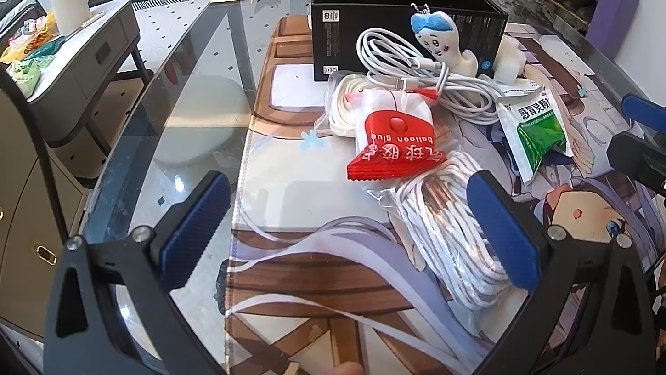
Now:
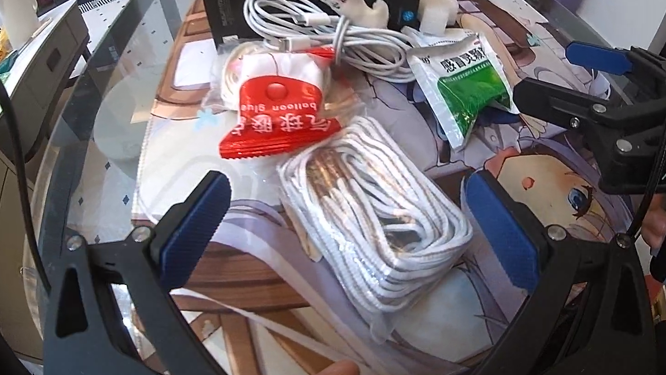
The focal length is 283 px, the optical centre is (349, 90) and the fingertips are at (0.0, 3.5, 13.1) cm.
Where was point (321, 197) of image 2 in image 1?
[434, 215]
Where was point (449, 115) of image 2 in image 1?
[524, 154]
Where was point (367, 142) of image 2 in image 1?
[466, 173]
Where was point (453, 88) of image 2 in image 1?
[527, 133]
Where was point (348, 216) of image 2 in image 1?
[457, 231]
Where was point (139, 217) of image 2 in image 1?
[240, 228]
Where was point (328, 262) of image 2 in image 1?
[433, 270]
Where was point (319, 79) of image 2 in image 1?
[430, 117]
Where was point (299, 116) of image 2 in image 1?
[421, 148]
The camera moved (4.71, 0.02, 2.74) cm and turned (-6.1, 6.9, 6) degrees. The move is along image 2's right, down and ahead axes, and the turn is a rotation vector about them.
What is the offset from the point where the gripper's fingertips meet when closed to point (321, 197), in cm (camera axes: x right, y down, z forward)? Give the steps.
Match in image 1: (434, 215)
Lens distortion: too large to triangulate
Estimated depth ≈ 12.0 cm
Right of the camera ≈ -1.3 cm
Down from the camera ≈ 4.8 cm
Offset = (right, down, depth) - fingertips = (-1.3, 4.8, 12.0) - (0.0, 3.5, 13.1) = (-1.3, 1.3, -1.1) cm
Between the fingers? yes
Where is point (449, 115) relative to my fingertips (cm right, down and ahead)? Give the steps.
Match in image 1: (524, 154)
Lens distortion: too large to triangulate
Estimated depth ≈ 16.2 cm
Right of the camera ≈ 6.0 cm
Down from the camera ≈ 1.5 cm
Offset = (right, down, depth) - fingertips = (6.0, 1.5, 16.2) - (0.0, 3.5, 13.1) = (6.0, -2.0, 3.1) cm
Between the fingers? no
